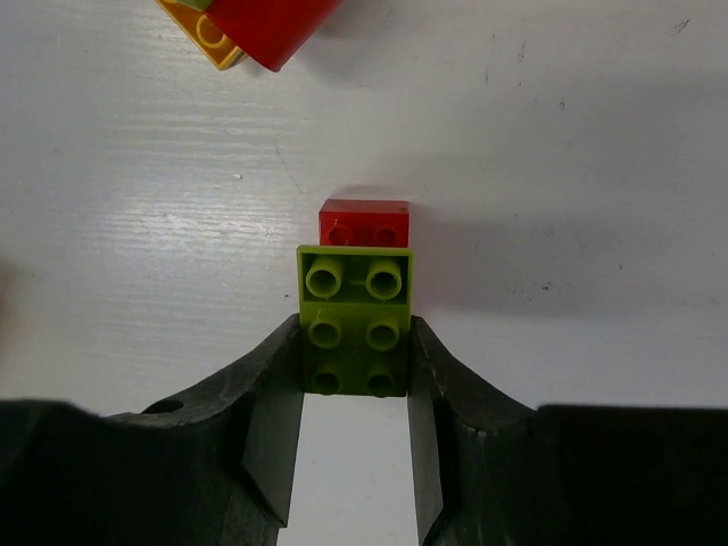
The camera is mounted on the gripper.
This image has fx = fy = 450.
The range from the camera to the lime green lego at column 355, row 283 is 137 mm.
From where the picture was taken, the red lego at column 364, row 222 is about 151 mm away.
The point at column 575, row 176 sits 162 mm from the camera.
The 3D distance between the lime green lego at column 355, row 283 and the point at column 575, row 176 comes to 91 mm.
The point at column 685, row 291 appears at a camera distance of 177 mm.
